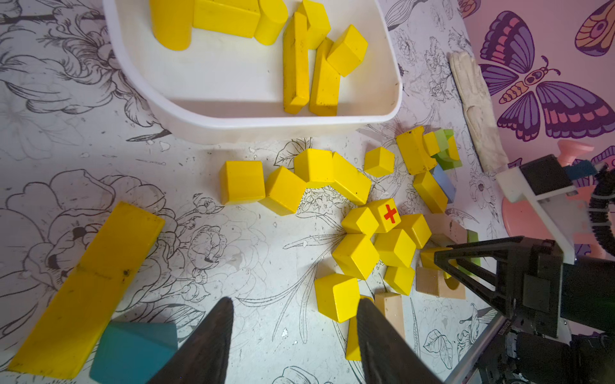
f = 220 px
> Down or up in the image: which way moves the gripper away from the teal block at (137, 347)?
Up.
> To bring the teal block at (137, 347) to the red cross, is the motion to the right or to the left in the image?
Right.
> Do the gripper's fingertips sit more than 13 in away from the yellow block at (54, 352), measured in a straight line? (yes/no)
No.
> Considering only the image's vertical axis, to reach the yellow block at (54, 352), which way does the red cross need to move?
Down.
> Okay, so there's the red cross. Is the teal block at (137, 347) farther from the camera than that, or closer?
Closer.
